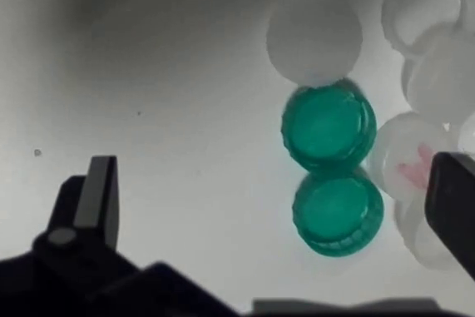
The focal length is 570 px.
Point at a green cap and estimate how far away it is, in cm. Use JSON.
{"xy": [339, 199], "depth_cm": 25.9}
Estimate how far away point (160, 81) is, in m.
0.239
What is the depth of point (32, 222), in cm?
24.5
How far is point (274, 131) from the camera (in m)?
0.253
